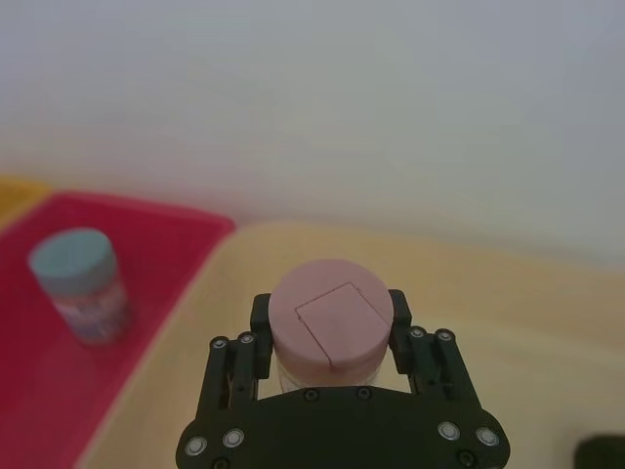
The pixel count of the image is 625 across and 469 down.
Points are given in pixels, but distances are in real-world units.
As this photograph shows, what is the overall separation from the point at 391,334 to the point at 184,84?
9.94 inches

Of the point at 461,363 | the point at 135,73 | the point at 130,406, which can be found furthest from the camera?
the point at 135,73

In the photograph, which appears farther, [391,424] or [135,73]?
[135,73]

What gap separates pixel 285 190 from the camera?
1.111ft

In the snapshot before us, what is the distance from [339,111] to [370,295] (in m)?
0.17

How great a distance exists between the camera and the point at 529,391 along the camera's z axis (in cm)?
27.8

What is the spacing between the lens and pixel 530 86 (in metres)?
0.24

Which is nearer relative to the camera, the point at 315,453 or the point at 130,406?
the point at 315,453

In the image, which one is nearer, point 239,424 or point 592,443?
point 239,424

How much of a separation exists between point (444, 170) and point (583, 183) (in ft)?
0.31

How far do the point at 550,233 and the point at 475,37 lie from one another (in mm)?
163

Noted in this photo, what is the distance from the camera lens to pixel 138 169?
1.185ft

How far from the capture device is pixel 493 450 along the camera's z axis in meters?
0.10

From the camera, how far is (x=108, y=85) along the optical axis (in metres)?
0.32

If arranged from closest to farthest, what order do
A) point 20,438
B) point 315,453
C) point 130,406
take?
point 315,453 → point 130,406 → point 20,438

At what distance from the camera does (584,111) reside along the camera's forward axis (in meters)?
0.24

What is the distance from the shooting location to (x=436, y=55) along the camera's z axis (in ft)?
0.80

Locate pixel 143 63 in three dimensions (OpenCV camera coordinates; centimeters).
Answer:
(-13.4, -13.3, 29.7)

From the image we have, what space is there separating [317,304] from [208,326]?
14.5 cm

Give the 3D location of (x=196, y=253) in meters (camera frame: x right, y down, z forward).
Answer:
(-0.101, 0.016, 0.330)

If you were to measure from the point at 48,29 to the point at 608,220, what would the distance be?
451 mm

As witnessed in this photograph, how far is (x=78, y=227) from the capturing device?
34.2 cm

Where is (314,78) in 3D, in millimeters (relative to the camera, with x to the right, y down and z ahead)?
(0, -112, 274)
